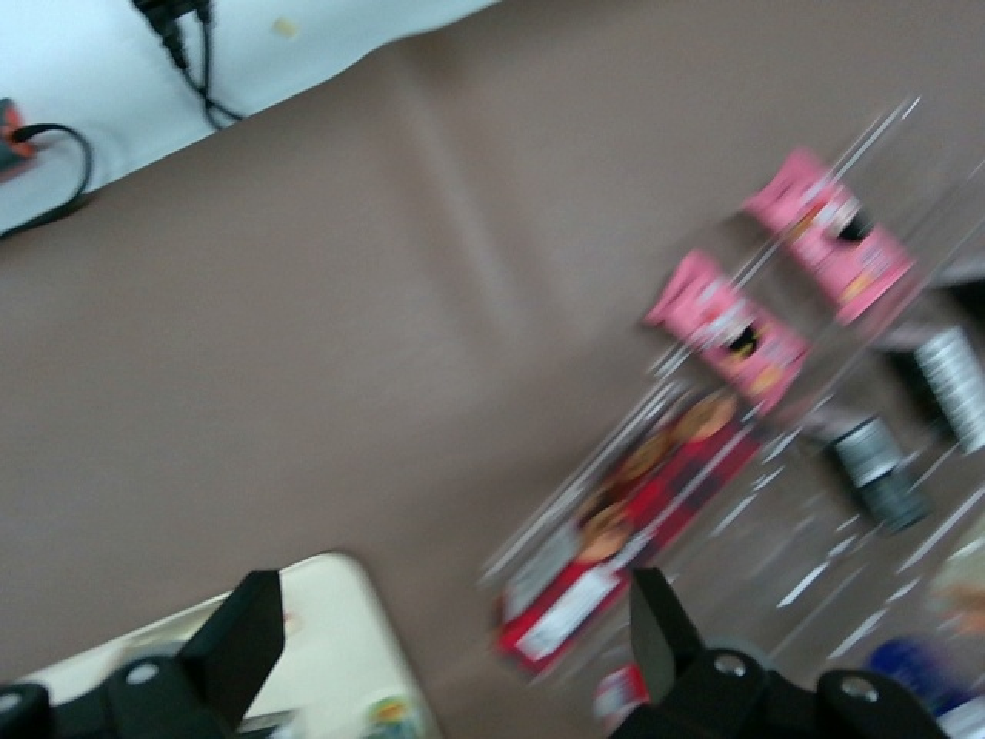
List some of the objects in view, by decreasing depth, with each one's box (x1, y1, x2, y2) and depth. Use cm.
- white plastic tray: [23, 553, 440, 739]; 53.4 cm
- pink snack packet: [645, 251, 810, 413]; 43.9 cm
- pink snack packet: [743, 148, 914, 323]; 43.3 cm
- blue bottle cap: [868, 637, 973, 716]; 33.9 cm

